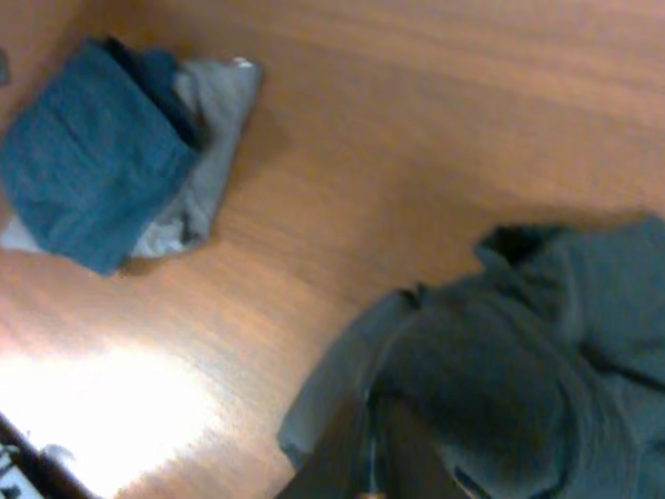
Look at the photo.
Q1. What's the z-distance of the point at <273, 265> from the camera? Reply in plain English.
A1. The depth of the point at <273, 265> is 49.2 centimeters.

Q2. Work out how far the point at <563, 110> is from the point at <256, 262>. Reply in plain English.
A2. The direct distance between the point at <563, 110> and the point at <256, 262> works out to 35.3 centimeters.

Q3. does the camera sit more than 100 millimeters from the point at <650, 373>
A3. yes

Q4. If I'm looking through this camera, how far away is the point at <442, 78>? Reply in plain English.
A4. The point at <442, 78> sits 48.8 centimeters from the camera.

